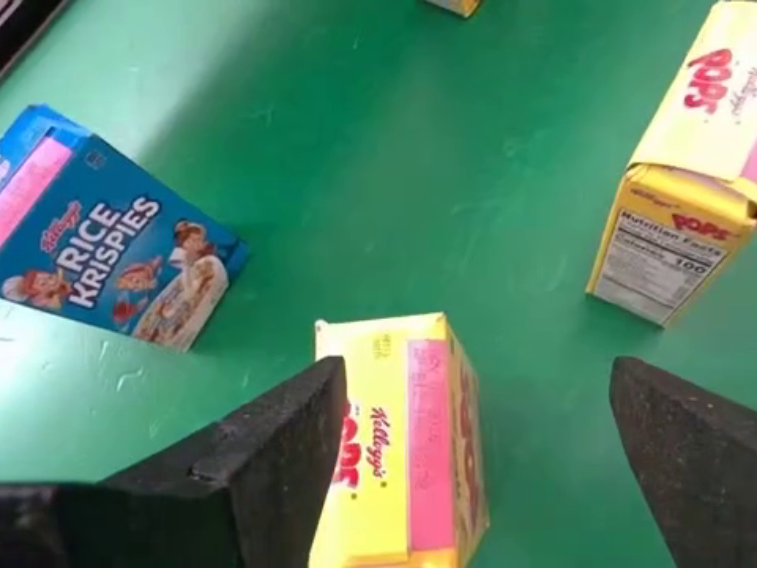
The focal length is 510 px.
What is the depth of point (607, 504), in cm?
23.5
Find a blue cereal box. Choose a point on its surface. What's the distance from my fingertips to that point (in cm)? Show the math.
Where the fingertips would meet: pixel (480, 378), depth ≈ 11.0 cm
Blue cereal box: pixel (73, 237), depth ≈ 20.8 cm
Forward = object depth - fingertip depth = 20.8 - 11.0 = 9.8 cm
Right of the fingertips ≈ -15.8 cm
Down from the fingertips ≈ -4.0 cm
Straight-line distance = √(forward² + right² + down²) = √(9.8² + (-15.8)² + (-4.0)²) = 19.0 cm
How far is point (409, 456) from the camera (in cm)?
13.4
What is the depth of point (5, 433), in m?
0.30
